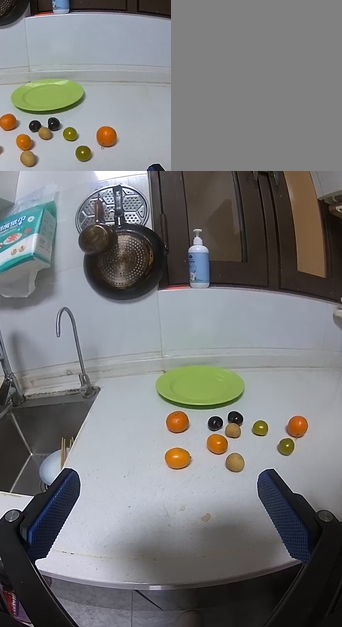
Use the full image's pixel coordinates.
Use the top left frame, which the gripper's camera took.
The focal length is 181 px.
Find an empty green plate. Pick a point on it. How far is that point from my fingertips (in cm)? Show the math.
Where the fingertips would meet: at (72, 160), depth ~ 12.9 cm
Empty green plate: at (47, 95), depth ~ 55.5 cm
Forward = object depth - fingertip depth = 55.5 - 12.9 = 42.6 cm
Right of the fingertips ~ -7.3 cm
Down from the fingertips ~ -8.6 cm
Distance = sqrt(forward**2 + right**2 + down**2) = sqrt(42.6**2 + (-7.3)**2 + (-8.6)**2) = 44.1 cm
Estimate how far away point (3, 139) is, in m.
0.38
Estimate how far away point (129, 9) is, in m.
0.57
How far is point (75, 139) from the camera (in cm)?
37.2
